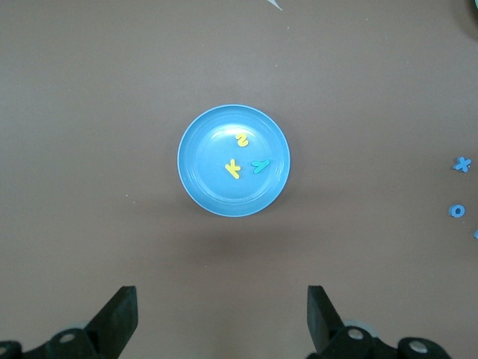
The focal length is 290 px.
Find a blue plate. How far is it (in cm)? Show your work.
Location: (202, 187)
Endpoints: (177, 160), (290, 160)
Size in pixels = 290 - 177 = 113 px
Real size ≈ 19.8 cm
Depth = focal length · real size / size in pixels = 290 · 19.8 / 113 = 50.8 cm
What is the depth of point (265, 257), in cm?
56.1
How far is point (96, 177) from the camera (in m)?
0.53
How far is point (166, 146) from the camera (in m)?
0.53
